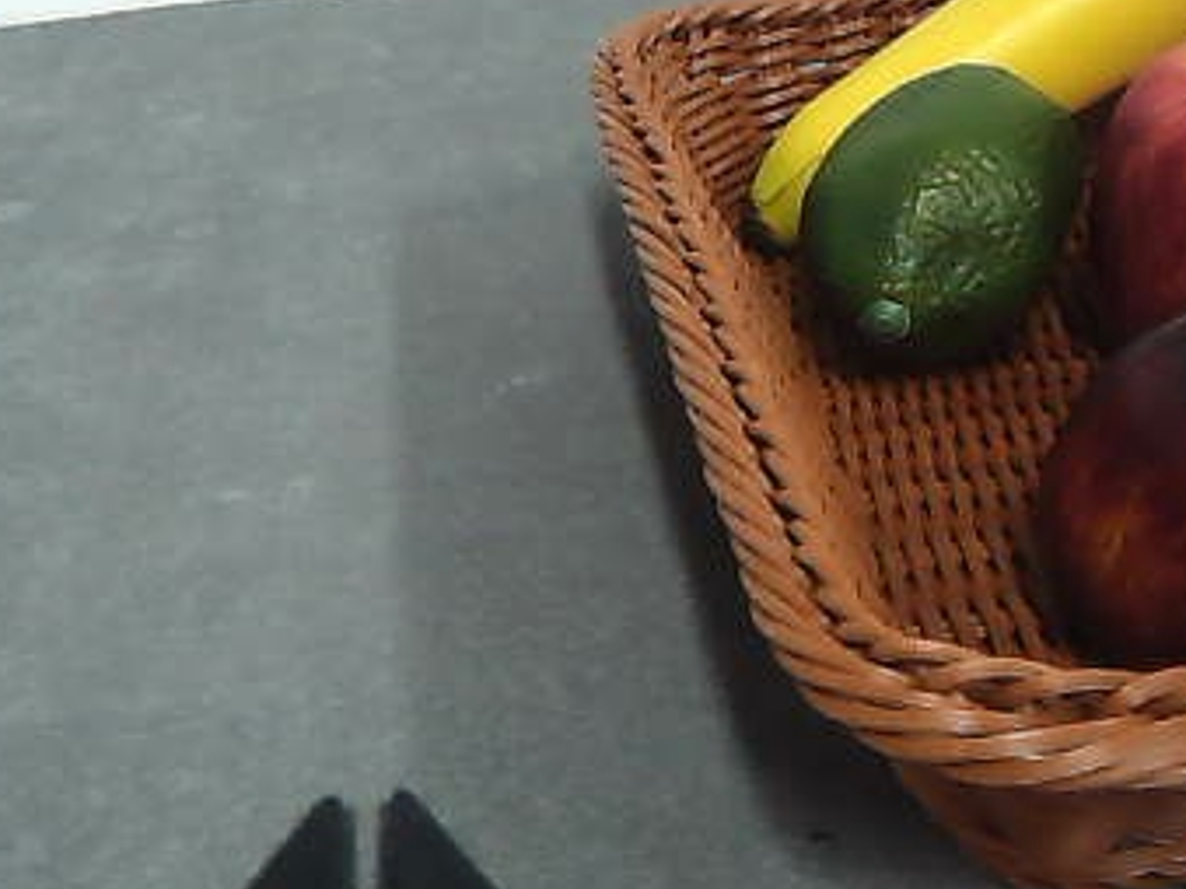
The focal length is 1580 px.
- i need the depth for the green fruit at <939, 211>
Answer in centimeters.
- about 33.1 cm
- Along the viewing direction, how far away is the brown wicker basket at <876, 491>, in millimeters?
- about 327 mm
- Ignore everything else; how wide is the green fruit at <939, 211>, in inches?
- about 2.1 in
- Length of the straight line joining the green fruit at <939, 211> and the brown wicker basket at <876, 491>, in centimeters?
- about 6.0 cm
